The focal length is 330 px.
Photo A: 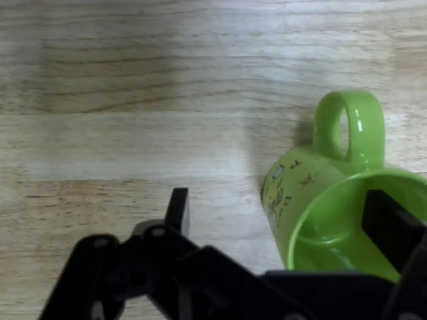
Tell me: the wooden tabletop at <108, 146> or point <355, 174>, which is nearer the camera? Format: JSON {"result": "point <355, 174>"}
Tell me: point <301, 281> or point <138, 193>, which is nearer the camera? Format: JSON {"result": "point <301, 281>"}
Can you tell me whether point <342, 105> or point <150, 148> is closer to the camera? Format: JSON {"result": "point <342, 105>"}
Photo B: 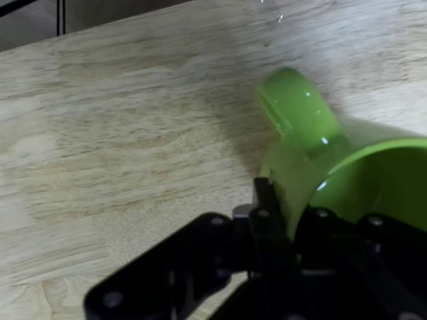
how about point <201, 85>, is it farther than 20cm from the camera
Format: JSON {"result": true}
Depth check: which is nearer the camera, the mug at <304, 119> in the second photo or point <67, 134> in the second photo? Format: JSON {"result": "mug at <304, 119> in the second photo"}
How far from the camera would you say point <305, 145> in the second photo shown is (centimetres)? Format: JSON {"result_cm": 14.5}
